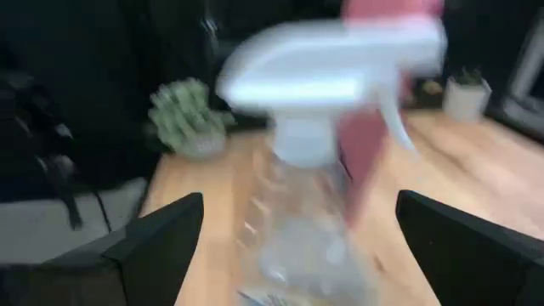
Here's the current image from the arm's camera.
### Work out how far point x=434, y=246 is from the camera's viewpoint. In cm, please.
~8.5 cm

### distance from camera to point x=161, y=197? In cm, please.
~45.9 cm

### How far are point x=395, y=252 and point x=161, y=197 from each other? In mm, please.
~363 mm

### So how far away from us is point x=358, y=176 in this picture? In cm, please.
~16.8 cm

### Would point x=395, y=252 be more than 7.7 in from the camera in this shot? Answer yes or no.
yes

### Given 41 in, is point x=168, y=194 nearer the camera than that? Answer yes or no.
yes

